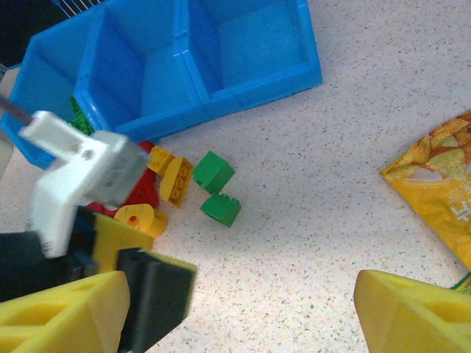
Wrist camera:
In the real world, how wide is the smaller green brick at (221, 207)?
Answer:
3.9 centimetres
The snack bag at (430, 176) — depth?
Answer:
27.1 centimetres
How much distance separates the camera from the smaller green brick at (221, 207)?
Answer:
33.3 centimetres
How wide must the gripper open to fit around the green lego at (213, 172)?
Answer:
4.2 centimetres
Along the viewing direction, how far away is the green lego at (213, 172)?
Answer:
35.2 centimetres
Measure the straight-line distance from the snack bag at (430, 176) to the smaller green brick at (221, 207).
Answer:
21.4 centimetres
